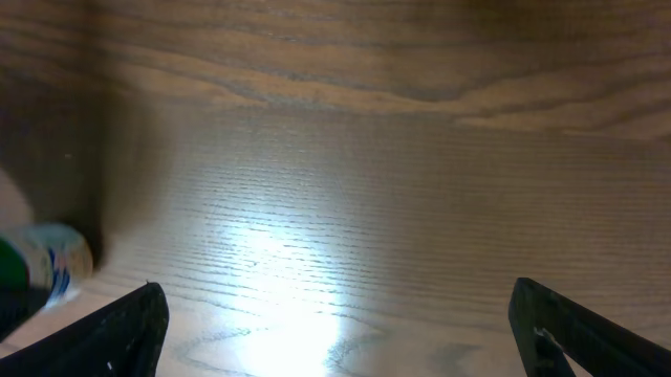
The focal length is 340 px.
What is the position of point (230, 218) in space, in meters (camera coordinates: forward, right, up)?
(0.274, -0.082, -0.025)

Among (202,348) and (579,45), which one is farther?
(202,348)

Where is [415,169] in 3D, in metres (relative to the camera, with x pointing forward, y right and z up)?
(0.257, 0.063, 0.014)

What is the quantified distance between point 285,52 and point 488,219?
0.646 feet

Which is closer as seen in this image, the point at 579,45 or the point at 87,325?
the point at 87,325

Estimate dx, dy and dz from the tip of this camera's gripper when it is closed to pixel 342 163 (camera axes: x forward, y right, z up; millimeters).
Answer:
(165, 8, 52)

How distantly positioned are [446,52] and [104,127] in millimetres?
265

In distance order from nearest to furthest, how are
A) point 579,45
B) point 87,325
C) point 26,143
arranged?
point 87,325
point 579,45
point 26,143

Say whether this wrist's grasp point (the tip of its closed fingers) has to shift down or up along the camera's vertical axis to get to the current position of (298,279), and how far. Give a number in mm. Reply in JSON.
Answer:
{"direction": "down", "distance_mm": 41}

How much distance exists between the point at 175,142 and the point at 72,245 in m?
0.114

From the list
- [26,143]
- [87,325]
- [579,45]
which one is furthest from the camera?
[26,143]

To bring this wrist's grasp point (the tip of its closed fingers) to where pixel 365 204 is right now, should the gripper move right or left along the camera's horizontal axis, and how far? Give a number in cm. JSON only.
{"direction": "right", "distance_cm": 2.6}

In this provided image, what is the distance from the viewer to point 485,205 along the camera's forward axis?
25.9cm

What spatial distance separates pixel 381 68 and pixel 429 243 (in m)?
0.138

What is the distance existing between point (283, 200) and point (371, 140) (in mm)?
83

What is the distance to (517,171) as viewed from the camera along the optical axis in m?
0.252

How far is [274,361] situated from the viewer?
0.299 meters

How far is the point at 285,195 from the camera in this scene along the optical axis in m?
0.267

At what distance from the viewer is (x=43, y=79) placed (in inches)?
10.23

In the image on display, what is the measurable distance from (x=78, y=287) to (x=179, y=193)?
11.0 cm

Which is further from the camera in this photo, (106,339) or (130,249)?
(130,249)

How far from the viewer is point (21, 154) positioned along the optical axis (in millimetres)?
274

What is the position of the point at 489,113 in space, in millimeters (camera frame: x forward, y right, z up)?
(245, 113, 53)

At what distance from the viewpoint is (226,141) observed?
0.857 ft

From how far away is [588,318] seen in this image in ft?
0.229

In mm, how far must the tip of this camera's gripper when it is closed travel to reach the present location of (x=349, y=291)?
194

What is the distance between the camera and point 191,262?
0.284 m
